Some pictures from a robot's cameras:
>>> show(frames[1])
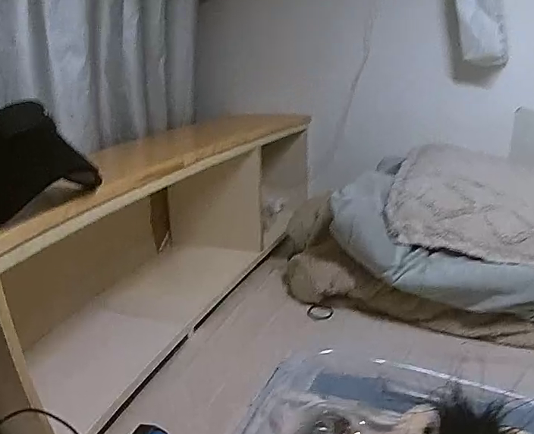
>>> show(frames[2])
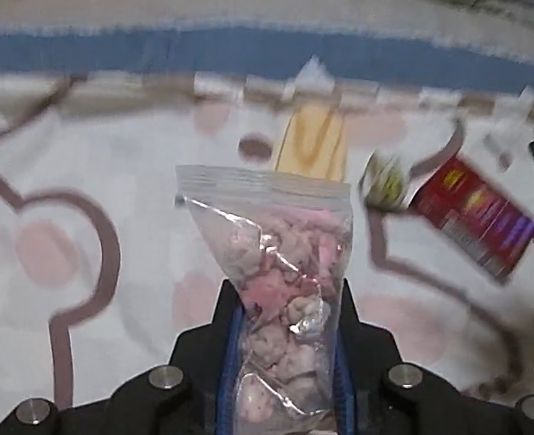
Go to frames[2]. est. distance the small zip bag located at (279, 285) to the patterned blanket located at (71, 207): 208 mm
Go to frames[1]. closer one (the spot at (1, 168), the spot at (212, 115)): The spot at (1, 168)
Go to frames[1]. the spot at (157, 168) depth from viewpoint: 663 mm
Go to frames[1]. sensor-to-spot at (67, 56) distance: 808 mm
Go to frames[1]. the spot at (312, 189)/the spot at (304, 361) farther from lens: The spot at (312, 189)
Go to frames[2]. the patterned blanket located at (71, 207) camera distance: 269 mm
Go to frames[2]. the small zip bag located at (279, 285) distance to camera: 109 mm
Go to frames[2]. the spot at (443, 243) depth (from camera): 290 mm
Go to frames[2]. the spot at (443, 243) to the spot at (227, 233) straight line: 219 mm
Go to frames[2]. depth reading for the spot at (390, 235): 288 mm
